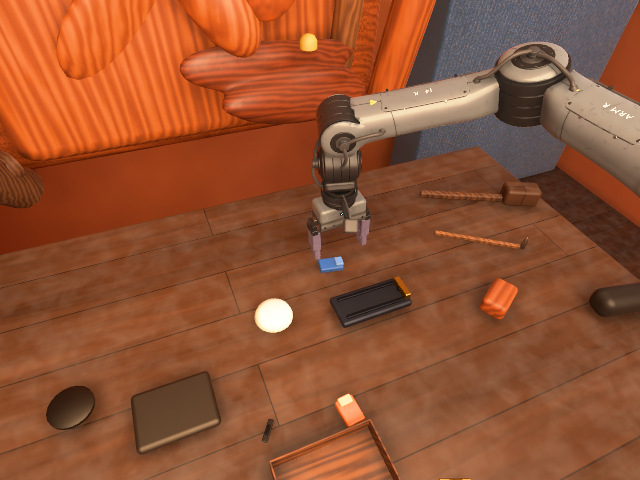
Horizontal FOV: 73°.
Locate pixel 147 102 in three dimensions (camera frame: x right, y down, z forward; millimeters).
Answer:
(-452, -360, 1129)

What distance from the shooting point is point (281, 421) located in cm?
71.3

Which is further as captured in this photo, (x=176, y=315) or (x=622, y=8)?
(x=622, y=8)

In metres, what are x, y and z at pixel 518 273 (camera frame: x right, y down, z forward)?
(0.445, 0.075, 0.966)

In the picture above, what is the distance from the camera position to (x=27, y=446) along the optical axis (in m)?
0.67

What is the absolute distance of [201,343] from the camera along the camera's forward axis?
811 mm

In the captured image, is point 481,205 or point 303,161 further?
point 303,161

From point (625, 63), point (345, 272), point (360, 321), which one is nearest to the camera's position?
point (360, 321)

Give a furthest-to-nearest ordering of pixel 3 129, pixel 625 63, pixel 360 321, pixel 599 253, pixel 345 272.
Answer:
pixel 625 63, pixel 3 129, pixel 599 253, pixel 345 272, pixel 360 321

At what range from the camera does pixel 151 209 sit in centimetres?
204.1

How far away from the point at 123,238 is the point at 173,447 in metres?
0.51

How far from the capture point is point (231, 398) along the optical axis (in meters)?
0.74

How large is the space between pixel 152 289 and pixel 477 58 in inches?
62.86

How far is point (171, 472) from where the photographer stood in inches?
25.69

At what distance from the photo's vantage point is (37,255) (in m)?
0.95

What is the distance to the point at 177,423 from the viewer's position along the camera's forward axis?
2.219 ft

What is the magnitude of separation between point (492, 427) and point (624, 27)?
2.16 metres

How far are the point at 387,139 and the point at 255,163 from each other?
2.422 feet

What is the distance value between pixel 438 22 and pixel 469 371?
4.579 feet

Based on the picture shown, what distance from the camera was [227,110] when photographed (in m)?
1.06

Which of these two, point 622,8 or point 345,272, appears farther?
point 622,8

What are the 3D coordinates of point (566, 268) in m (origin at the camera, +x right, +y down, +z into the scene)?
(0.561, 0.065, 0.982)

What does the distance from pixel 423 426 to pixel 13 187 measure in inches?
41.07
